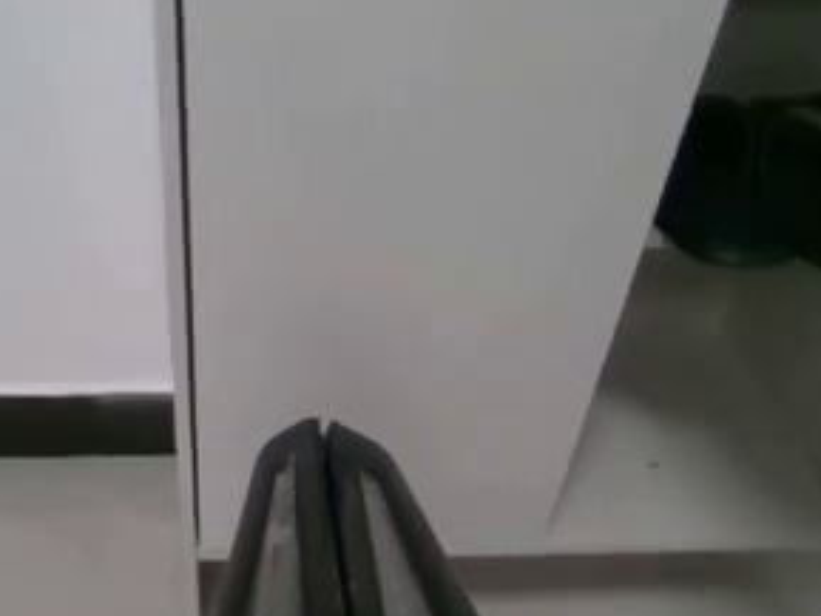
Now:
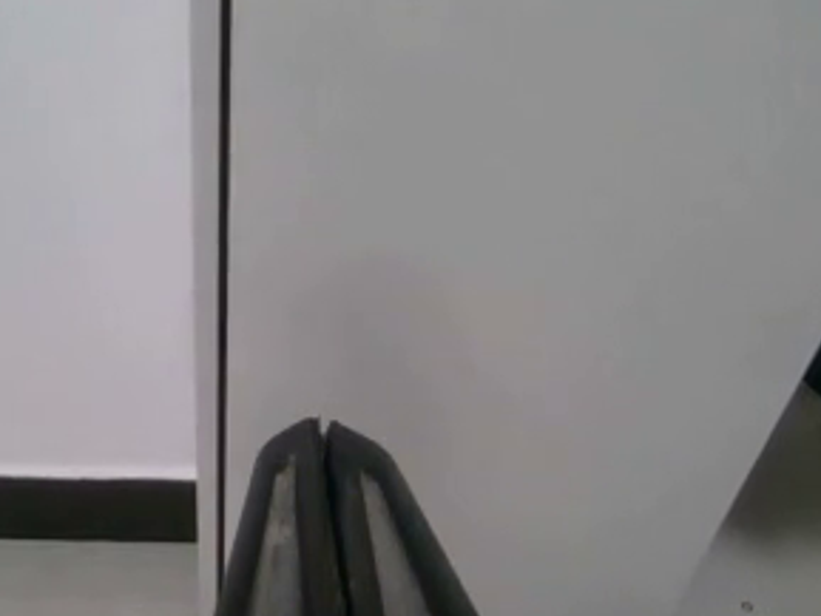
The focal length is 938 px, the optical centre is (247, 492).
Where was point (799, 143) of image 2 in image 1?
[620, 13]
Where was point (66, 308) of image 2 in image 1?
[51, 231]
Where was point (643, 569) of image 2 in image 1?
[545, 400]
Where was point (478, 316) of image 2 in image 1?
[388, 166]
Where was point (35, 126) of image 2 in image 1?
[21, 63]
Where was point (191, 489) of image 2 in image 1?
[168, 400]
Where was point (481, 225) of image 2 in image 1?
[383, 87]
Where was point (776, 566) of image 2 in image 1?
[678, 432]
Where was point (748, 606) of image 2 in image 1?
[653, 463]
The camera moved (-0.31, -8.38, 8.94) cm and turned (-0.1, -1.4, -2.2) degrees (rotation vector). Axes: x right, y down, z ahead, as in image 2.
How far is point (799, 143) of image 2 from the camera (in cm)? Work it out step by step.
In image 1: (620, 13)
Lens distortion: small
Corrected for the turn = (620, 13) rotated by (0.1, 1.4, 2.2) degrees = (666, 21)
Disparity in x = 666 − 799 = -133 px
Pixels from centre = 666 − 247 = 419 px
Depth = (focal length × move right − pixels from centre × move ahead) / disparity = (938 × (-0.31) − 419 × 8.94) / (-133) = (-290.78 − 3745.86) / (-133) = -4036.64 / (-133) = 30.4 cm
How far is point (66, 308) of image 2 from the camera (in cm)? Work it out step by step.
In image 1: (51, 231)
Lens distortion: small
Corrected for the turn = (51, 231) rotated by (0.1, 1.4, 2.2) degrees = (85, 224)
Disparity in y = 224 − 308 = -84 px
Pixels from centre = 224 − 492 = -268 px
Depth = (focal length × move down − pixels from centre × move ahead) / disparity = (938 × (-8.38) − (-268) × 8.94) / (-84) = (-7860.44 − (-2395.92)) / (-84) = -5464.52 / (-84) = 65.1 cm
